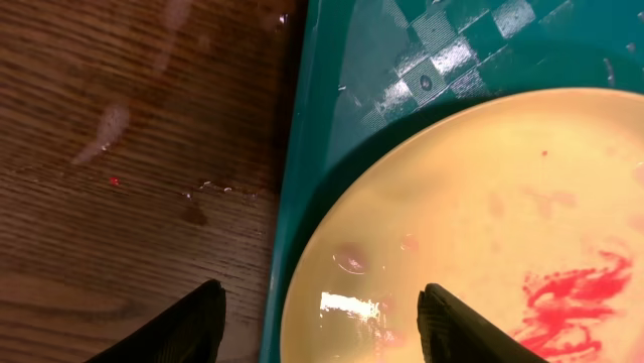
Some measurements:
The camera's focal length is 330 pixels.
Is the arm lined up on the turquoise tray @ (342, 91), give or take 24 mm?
nope
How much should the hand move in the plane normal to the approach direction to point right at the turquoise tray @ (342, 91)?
right 7 mm, then up 50 mm
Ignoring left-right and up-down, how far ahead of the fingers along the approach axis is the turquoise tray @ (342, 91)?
50 mm
